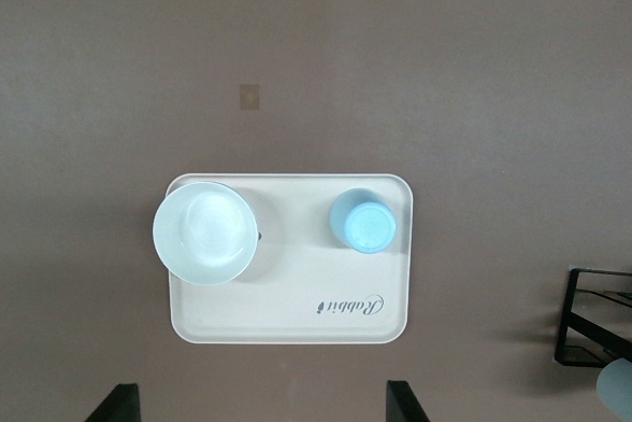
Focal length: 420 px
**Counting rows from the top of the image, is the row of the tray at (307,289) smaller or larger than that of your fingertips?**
Smaller.

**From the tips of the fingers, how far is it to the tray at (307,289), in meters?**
Approx. 0.381 meters.

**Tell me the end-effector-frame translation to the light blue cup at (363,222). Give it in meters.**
Right: 0.086 meters, then up: 0.048 meters, then forward: 0.278 meters.

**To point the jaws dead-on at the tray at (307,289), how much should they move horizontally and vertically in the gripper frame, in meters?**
Right: 0.031 meters, then down: 0.045 meters.

